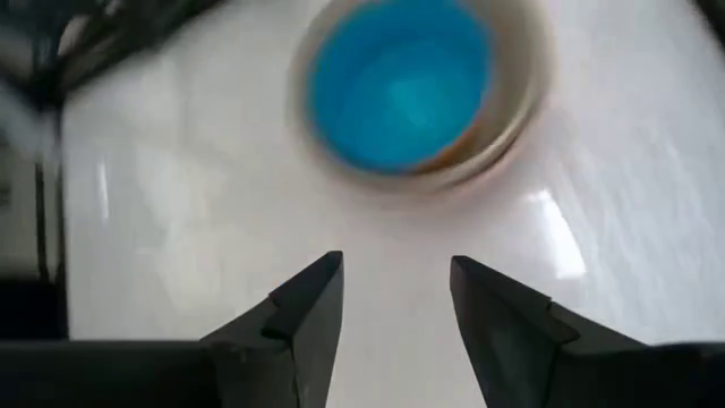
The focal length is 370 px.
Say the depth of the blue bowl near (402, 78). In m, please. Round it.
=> roughly 0.29 meters
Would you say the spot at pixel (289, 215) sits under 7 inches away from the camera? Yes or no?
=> no
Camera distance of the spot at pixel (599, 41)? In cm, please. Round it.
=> roughly 30 centimeters
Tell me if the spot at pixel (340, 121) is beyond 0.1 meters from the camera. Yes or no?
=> yes
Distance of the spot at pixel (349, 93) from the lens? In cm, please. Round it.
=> roughly 30 centimeters
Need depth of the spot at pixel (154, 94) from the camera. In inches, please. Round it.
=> roughly 19 inches
